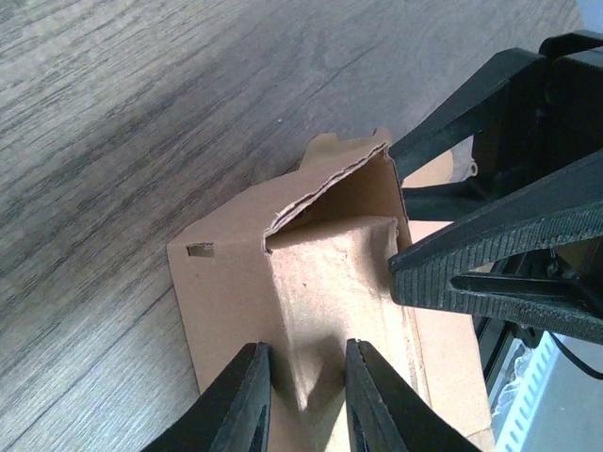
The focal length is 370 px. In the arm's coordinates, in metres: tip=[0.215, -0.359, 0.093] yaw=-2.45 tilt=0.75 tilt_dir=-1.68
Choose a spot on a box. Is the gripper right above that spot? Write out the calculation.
Box: at (284, 267)
Going straight down, the gripper lands at: (307, 363)
Error right in the image ~ -0.009 m
Error up in the image ~ 0.025 m
Image right, in the arm's axes = (cos(yaw), sin(yaw)) = (cos(-2.45), sin(-2.45)) = (-0.770, -0.638)
Image up, in the arm's axes = (-sin(yaw), cos(yaw)) = (0.638, -0.770)
Move = error right * image right + error up * image up = -0.009 * (-0.770, -0.638) + 0.025 * (0.638, -0.770) = (0.023, -0.014) m
Target = tip + move = (0.215, -0.359) + (0.023, -0.014) = (0.238, -0.373) m
Length of the move = sqrt(0.023**2 + (-0.014)**2) = 0.027 m
Lined up (within 0.02 m)? 0.027 >= 0.02, so no
